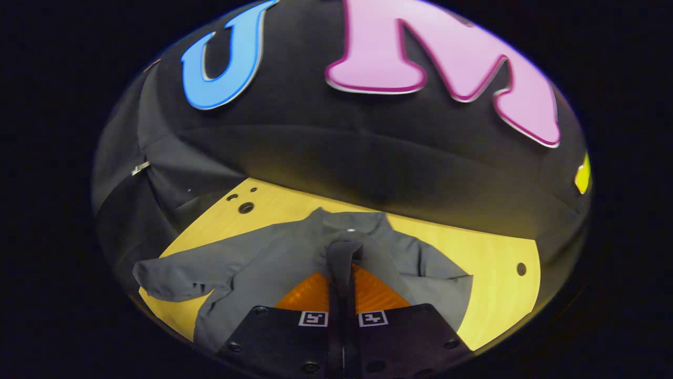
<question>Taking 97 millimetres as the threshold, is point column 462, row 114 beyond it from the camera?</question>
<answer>yes</answer>
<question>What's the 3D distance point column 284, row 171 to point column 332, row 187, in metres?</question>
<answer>0.132 metres</answer>
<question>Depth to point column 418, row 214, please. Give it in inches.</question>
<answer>14.9 inches</answer>
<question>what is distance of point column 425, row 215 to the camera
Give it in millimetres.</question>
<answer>371 millimetres</answer>
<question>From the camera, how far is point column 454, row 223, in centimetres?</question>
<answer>35.4 centimetres</answer>
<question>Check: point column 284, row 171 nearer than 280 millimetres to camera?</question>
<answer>no</answer>
